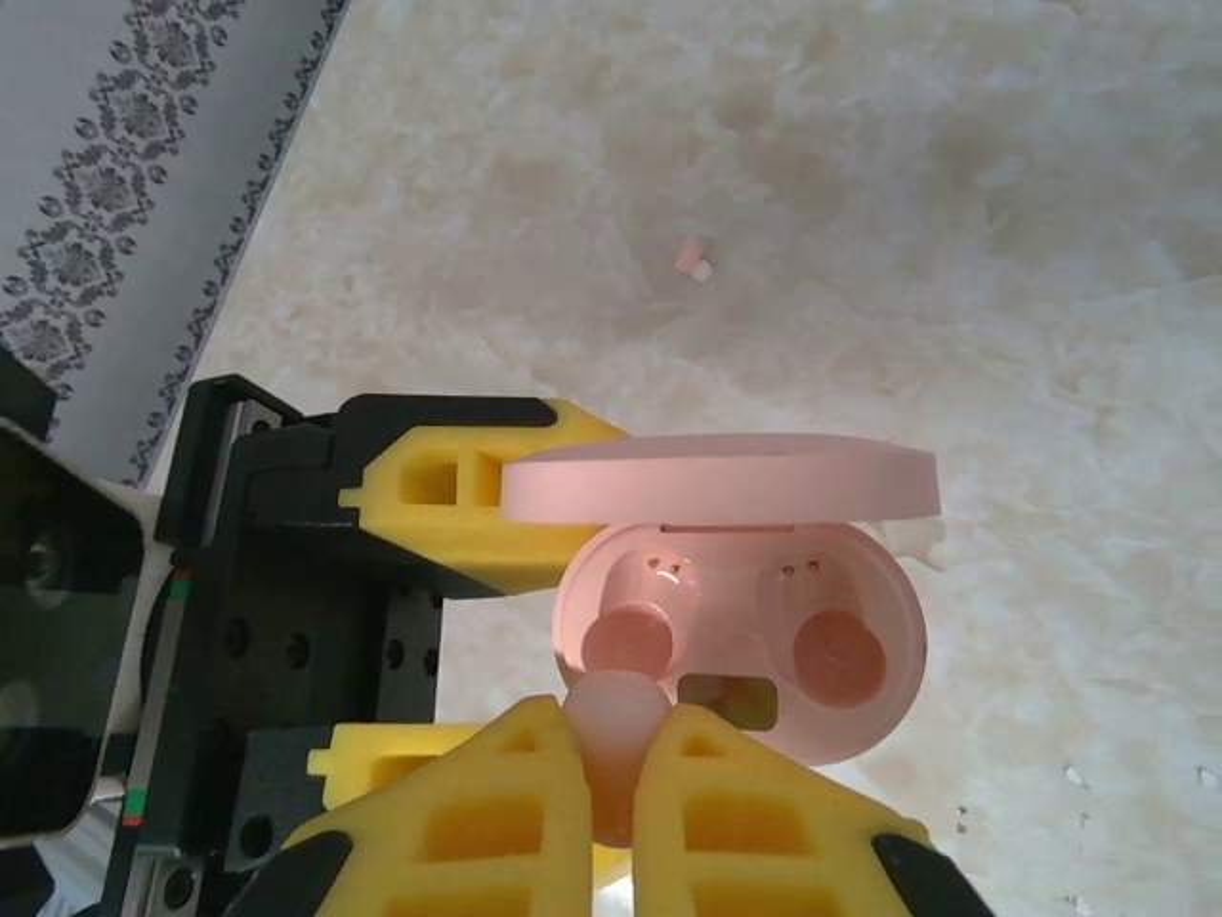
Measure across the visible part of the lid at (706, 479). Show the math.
True size ≈ 5.8 cm
Edge pixels: (503, 479), (936, 479)
Size in pixels = 936 - 503 = 433 px
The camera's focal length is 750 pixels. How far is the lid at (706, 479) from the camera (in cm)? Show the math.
Distance = focal length · true size / size in pixels = 750 · 5.8 / 433 = 10.0 cm
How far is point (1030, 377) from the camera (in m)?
0.378
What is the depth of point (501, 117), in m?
0.524
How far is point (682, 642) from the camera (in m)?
0.120
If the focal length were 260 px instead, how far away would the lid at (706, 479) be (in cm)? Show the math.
Distance = focal length · true size / size in pixels = 260 · 5.8 / 433 = 3.5 cm
